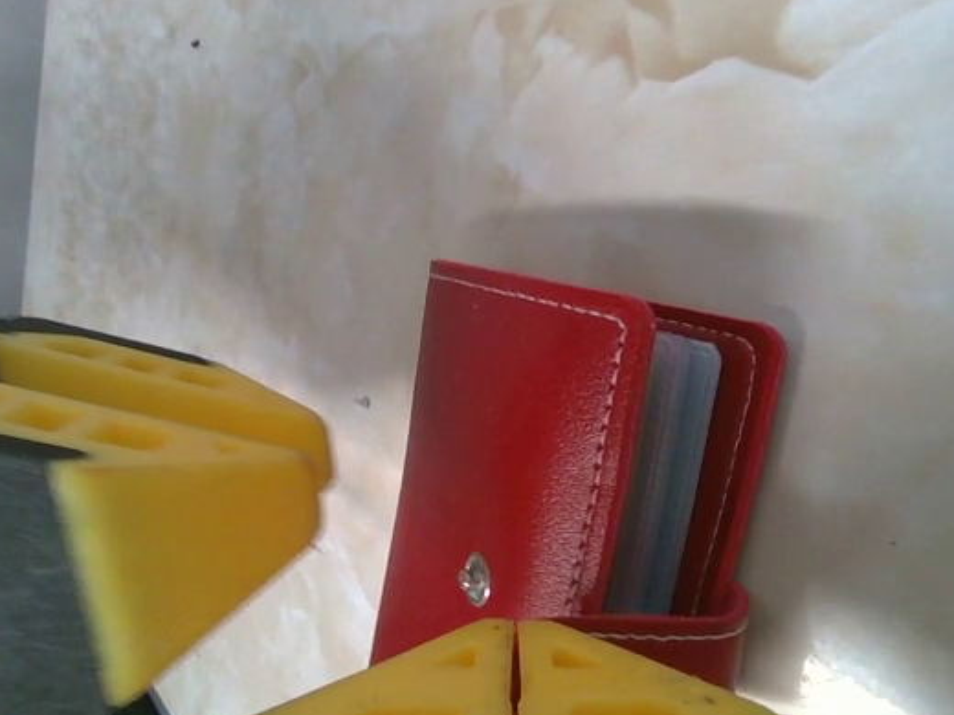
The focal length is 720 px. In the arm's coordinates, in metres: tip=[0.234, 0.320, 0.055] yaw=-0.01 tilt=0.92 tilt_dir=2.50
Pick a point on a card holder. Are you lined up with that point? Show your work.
Card holder: pixel (532, 371)
Where the gripper would land, going straight down: (639, 616)
Offset right in the image ≈ -0.013 m
Offset up in the image ≈ 0.038 m
Image right, in the arm's axes = (cos(yaw), sin(yaw)) = (cos(-0.01), sin(-0.01)) = (1.000, -0.010)
Image up, in the arm's axes = (-sin(yaw), cos(yaw)) = (0.010, 1.000)
Move = offset right × image right + offset up × image up = -0.013 × (1.000, -0.010) + 0.038 × (0.010, 1.000) = (-0.013, 0.038) m
New position = tip + move = (0.234, 0.320) + (-0.013, 0.038) = (0.221, 0.358) m
Distance to move = √((-0.013)² + 0.038²) = 0.040 m
Lined up (within 0.02 m)? 0.040 ≥ 0.02, so no
